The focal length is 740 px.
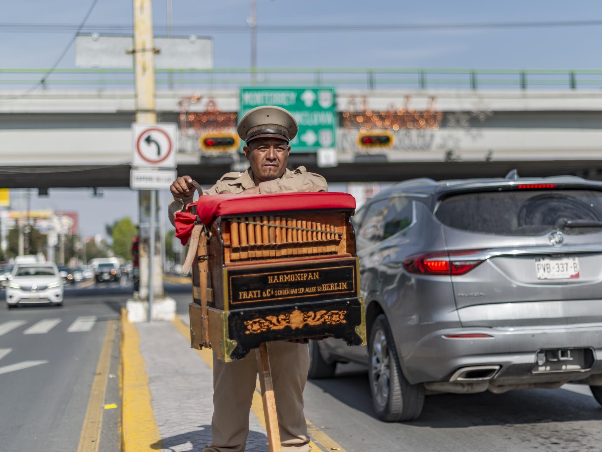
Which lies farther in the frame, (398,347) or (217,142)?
(217,142)

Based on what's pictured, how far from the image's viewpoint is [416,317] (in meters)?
5.15

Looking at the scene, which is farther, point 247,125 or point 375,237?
point 375,237

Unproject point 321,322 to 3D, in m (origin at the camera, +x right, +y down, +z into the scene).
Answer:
(0.08, 0.40, 3.04)

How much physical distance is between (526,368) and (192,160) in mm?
19704

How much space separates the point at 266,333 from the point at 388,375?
2.89 meters

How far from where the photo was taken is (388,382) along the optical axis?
5.62 metres

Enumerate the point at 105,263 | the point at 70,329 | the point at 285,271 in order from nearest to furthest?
the point at 285,271, the point at 70,329, the point at 105,263

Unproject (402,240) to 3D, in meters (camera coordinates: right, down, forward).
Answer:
(0.78, 0.11, 5.67)

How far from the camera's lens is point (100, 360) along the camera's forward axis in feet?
31.4

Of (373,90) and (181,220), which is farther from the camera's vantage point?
(373,90)

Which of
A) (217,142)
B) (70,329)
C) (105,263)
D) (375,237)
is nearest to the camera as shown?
(375,237)

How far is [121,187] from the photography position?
33.2 metres

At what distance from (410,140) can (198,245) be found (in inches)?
855

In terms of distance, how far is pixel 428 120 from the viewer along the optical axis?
79.2 ft

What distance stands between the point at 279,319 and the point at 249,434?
2148 mm

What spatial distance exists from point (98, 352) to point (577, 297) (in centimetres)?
737

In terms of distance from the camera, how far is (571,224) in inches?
202

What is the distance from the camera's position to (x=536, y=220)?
16.9 ft

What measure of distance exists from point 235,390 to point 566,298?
102 inches

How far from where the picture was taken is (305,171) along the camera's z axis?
3.61 meters

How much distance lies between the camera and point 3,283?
43675 millimetres

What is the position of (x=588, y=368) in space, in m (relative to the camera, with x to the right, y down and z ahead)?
(1.93, 0.95, 4.94)
